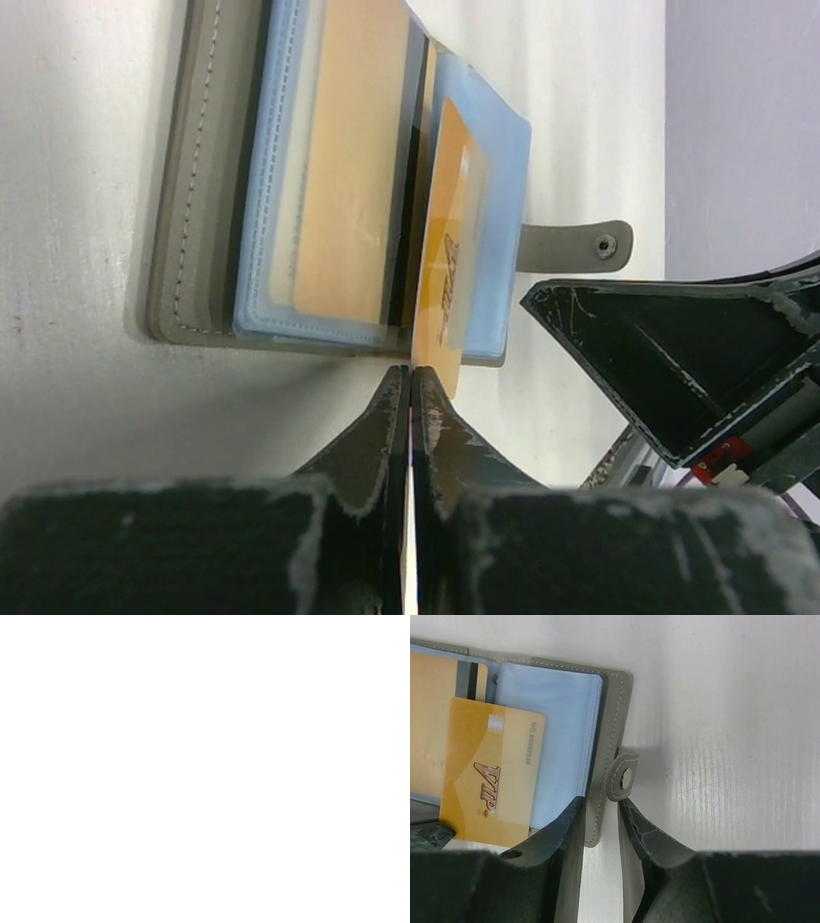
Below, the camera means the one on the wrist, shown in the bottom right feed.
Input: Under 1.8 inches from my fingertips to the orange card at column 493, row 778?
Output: No.
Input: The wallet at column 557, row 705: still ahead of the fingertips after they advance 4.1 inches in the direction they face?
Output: No.
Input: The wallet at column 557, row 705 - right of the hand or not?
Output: No.
